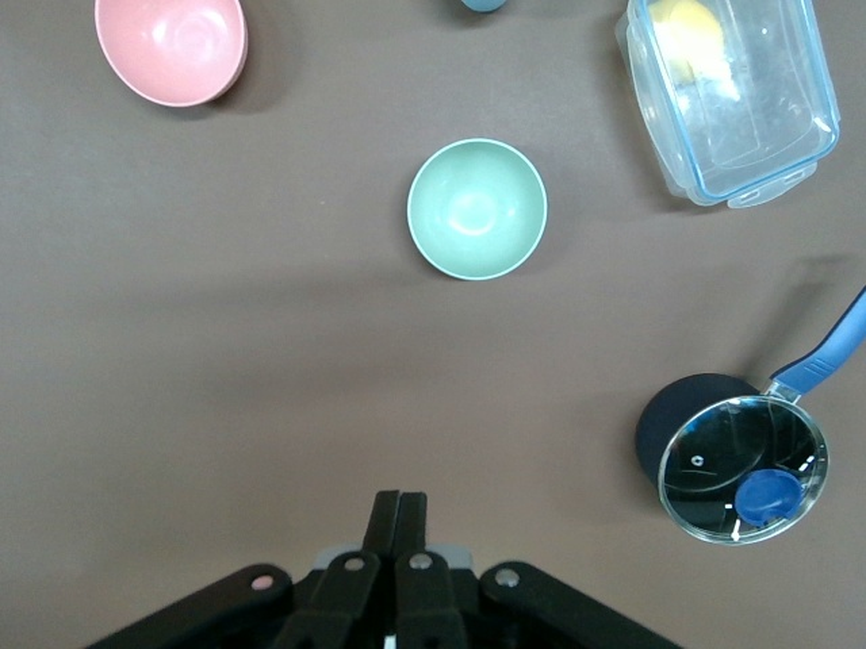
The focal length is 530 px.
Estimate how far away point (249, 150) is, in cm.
54.6
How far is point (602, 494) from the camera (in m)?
0.64
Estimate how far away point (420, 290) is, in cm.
58.1
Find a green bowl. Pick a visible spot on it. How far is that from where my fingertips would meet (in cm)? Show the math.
Where the fingertips would meet: at (401, 517), depth ≈ 16.4 cm
Green bowl: at (476, 196), depth ≈ 54.6 cm
Forward = object depth - fingertip depth = 54.6 - 16.4 = 38.2 cm
Right of the fingertips ≈ 5.3 cm
Down from the fingertips ≈ -19.5 cm
Straight-line distance = √(forward² + right² + down²) = √(38.2² + 5.3² + (-19.5)²) = 43.2 cm
